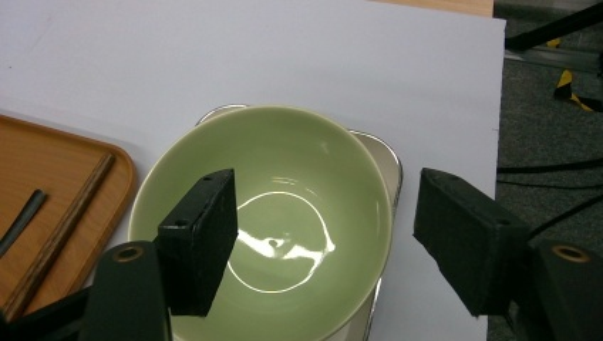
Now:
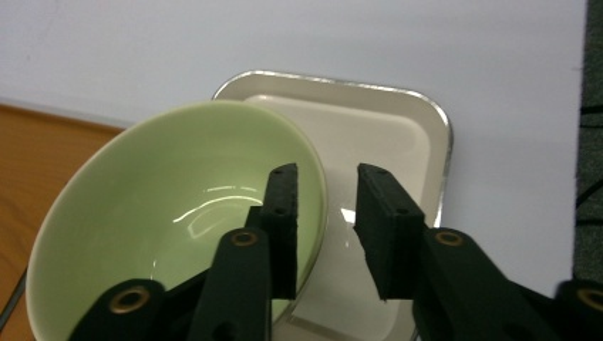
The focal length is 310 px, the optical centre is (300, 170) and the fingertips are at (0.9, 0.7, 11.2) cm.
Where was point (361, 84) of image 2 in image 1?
[331, 122]
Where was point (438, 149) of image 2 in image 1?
[390, 184]
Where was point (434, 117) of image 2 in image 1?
[388, 156]
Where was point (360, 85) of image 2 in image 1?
[330, 123]
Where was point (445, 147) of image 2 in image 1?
[396, 182]
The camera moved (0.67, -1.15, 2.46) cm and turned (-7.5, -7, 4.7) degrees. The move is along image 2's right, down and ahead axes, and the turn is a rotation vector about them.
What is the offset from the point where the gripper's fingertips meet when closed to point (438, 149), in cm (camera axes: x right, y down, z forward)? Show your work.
Same point in image 1: (390, 184)
Lens distortion: small
Without the rotation = (390, 184) rotated by (7.5, 7, -4.7) degrees = (432, 134)
Shift in y = 134 - 149 = -15 px
Pixels from centre = 134 - 170 = -36 px
Depth = (focal length * move down - pixels from centre * move ahead) / shift = (310 * (-1.15) - (-36) * 2.46) / (-15) = (-356.5 - (-88.56)) / (-15) = -267.94 / (-15) = 17.9 cm
Right of the camera = (x - centre x) * depth / focal length = (438 - 300) * 17.9 / 310 = 8.0 cm
Down from the camera = (y - centre y) * depth / focal length = (149 - 170) * 17.9 / 310 = -1.2 cm
From the fingertips = (right, down, depth) - fingertips = (8.0, -1.2, 17.9) - (0.9, 0.7, 11.2) = (7.1, -1.9, 6.7) cm
Between the fingers? no
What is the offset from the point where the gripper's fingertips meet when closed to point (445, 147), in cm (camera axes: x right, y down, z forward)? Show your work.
Same point in image 1: (396, 182)
Lens distortion: small
Without the rotation = (396, 182) rotated by (7.5, 7, -4.7) degrees = (439, 131)
Shift in y = 131 - 147 = -16 px
Pixels from centre = 131 - 170 = -39 px
Depth = (focal length * move down - pixels from centre * move ahead) / shift = (310 * (-1.15) - (-39) * 2.46) / (-16) = (-356.5 - (-95.94)) / (-16) = -260.56 / (-16) = 16.3 cm
Right of the camera = (x - centre x) * depth / focal length = (445 - 300) * 16.3 / 310 = 7.6 cm
Down from the camera = (y - centre y) * depth / focal length = (147 - 170) * 16.3 / 310 = -1.2 cm
From the fingertips = (right, down, depth) - fingertips = (7.6, -1.2, 16.3) - (0.9, 0.7, 11.2) = (6.7, -1.9, 5.1) cm
Between the fingers? no
